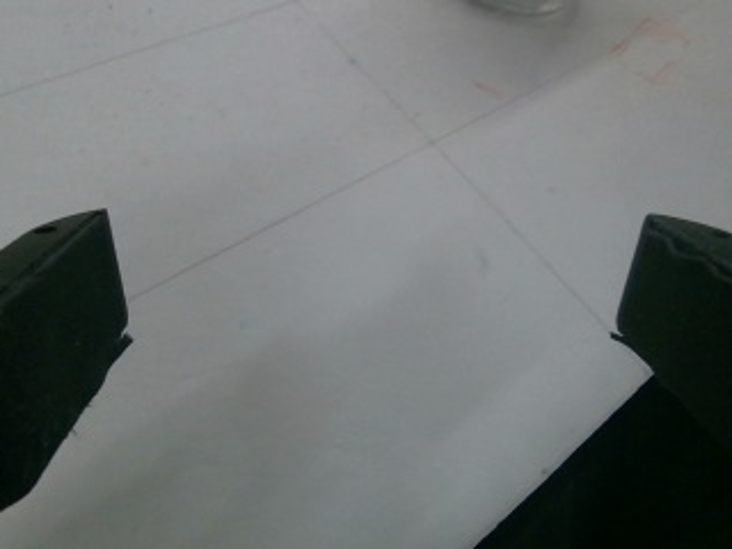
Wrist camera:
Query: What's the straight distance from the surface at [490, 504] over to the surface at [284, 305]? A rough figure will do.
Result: Roughly 77 mm.
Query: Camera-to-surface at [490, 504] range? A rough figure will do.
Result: Maybe 131 mm.
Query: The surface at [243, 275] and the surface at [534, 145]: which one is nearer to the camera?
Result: That's the surface at [243, 275].
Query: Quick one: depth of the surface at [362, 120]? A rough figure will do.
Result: It's about 187 mm away.
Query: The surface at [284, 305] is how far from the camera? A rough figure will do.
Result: Maybe 146 mm.
